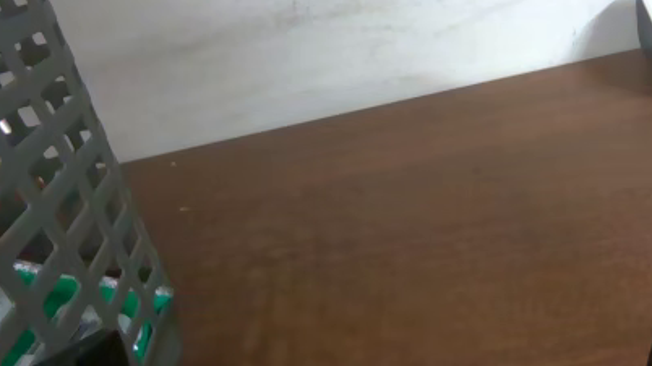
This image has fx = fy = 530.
distance from camera to the spot at pixel 435,217?
[a] 25.0 cm [b] 41.1 cm
Answer:
[b]
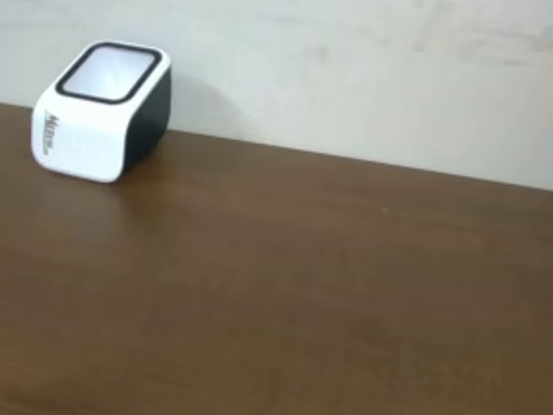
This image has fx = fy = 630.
distance from camera to the spot at pixel 88,394?
[a] 9.3 cm [b] 32.6 cm [c] 17.4 cm
Answer:
[b]
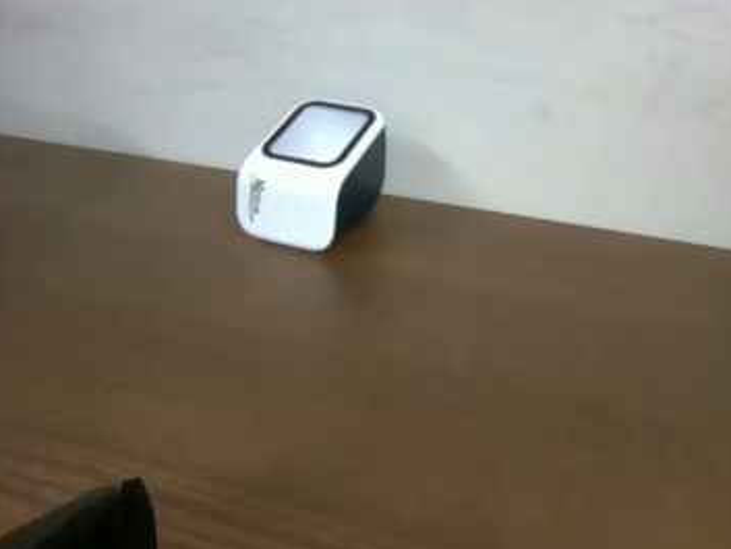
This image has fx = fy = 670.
distance from camera to the spot at pixel 245,322?
[a] 96.2 cm [b] 46.2 cm
Answer:
[b]
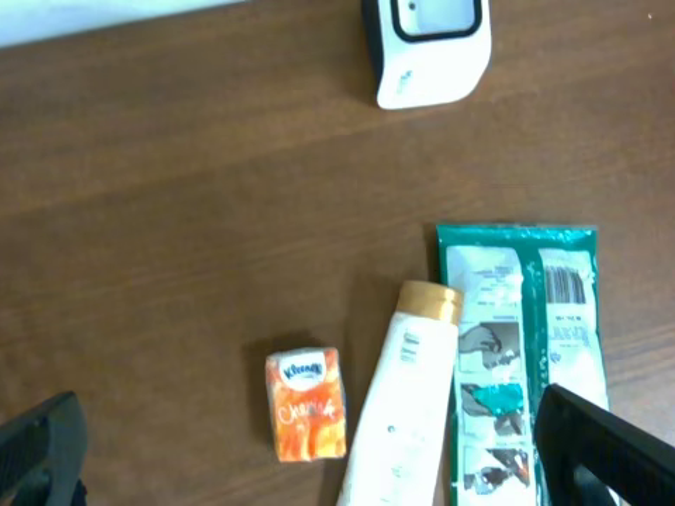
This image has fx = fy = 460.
distance from camera to the spot at pixel 543,219?
[a] 21.7 cm [b] 41.6 cm
Answer:
[b]
